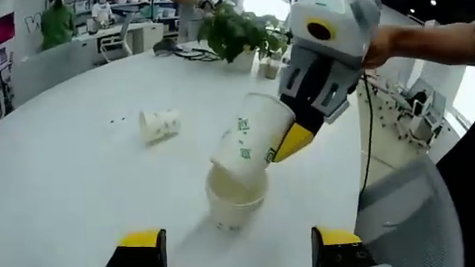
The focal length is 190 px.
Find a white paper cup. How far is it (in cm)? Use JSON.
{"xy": [248, 145], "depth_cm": 18.0}
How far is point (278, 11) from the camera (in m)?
4.51
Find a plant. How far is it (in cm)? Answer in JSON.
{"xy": [230, 33], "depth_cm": 66.7}
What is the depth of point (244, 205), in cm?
20.4
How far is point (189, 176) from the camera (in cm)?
34.9
